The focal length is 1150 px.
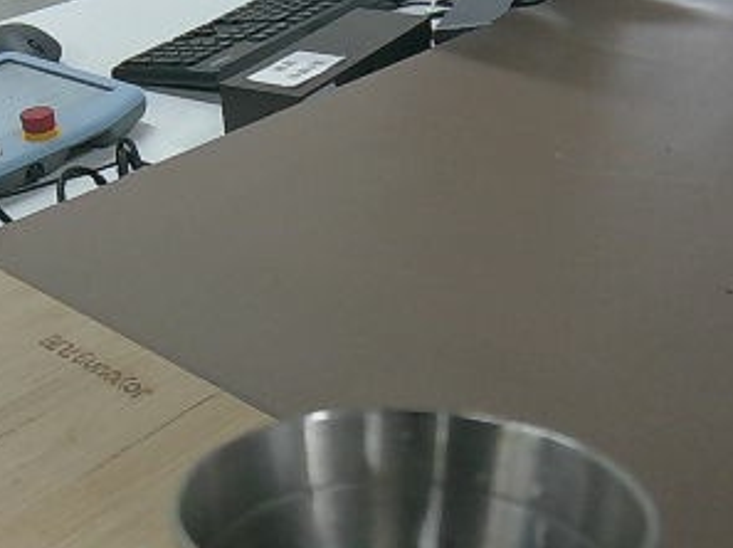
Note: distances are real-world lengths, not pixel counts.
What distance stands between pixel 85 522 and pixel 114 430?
0.170 ft

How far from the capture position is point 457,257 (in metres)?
0.592

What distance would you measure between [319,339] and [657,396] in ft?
0.493

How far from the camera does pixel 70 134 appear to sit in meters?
0.945

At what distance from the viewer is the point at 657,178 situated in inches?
26.10

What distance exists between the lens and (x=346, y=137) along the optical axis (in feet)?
2.409

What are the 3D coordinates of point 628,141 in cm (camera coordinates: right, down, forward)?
(16.0, -8.1, 71.4)

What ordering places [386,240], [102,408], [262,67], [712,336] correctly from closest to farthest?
[102,408]
[712,336]
[386,240]
[262,67]

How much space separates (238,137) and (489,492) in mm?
622

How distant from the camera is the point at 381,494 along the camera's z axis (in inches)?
5.49

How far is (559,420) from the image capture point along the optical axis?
0.469 m

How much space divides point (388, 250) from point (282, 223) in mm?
68

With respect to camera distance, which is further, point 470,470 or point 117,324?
point 117,324

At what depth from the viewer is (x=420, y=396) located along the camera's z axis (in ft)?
1.596

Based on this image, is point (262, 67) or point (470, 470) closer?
point (470, 470)

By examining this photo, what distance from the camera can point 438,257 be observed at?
0.593m

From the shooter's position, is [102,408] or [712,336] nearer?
[102,408]

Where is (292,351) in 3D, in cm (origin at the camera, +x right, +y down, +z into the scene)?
(-3.4, 3.5, 51.8)

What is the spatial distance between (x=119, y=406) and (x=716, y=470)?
232 mm

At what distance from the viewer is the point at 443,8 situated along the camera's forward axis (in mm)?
1148

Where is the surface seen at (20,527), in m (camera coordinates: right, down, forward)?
(-0.121, 0.089, 0.395)

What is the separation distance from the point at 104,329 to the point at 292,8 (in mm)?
811

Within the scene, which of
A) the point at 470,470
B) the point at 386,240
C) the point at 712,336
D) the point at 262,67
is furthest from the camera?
the point at 262,67
